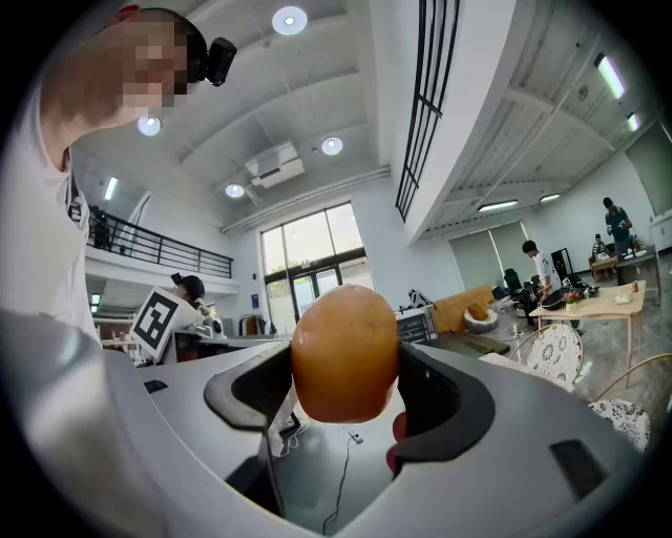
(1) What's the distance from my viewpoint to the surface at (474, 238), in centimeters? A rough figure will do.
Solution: 380 centimeters
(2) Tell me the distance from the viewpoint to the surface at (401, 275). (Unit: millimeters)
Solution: 3969 millimeters
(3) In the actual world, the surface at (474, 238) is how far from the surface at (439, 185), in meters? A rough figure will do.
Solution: 3.26 meters
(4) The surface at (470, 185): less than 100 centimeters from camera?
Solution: No
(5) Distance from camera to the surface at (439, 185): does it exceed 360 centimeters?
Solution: No
